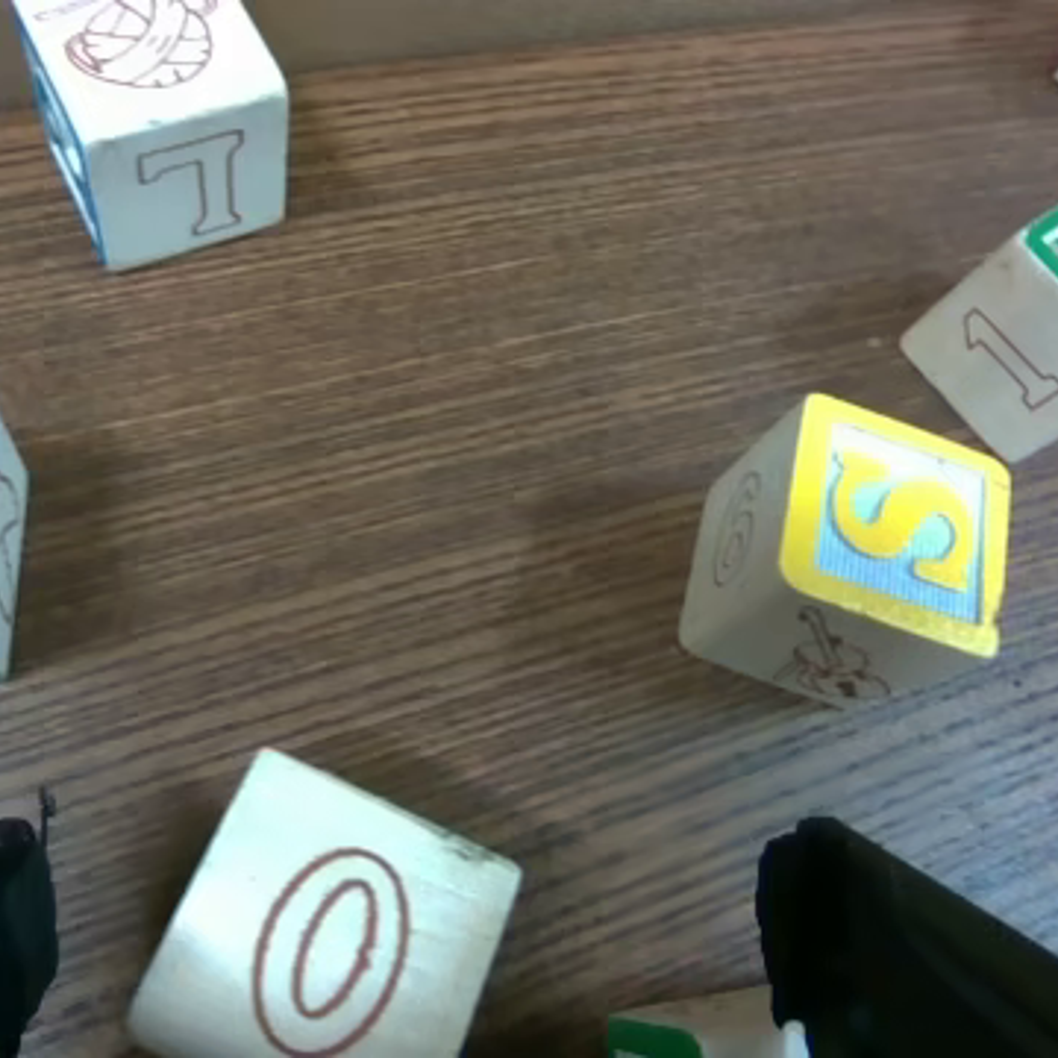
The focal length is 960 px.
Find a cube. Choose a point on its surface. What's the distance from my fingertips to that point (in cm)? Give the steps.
Where the fingertips would meet: at (411, 870), depth ≈ 9.5 cm
Cube: at (847, 577), depth ≈ 11.5 cm
Ahead = object depth − fingertip depth = 11.5 − 9.5 = 2.0 cm
Right of the fingertips ≈ 5.3 cm
Down from the fingertips ≈ -2.8 cm
Straight-line distance = √(ahead² + right² + down²) = √(2.0² + 5.3² + (-2.8)²) = 6.3 cm
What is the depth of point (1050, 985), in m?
0.061
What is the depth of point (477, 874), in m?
0.099
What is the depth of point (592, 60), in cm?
19.3
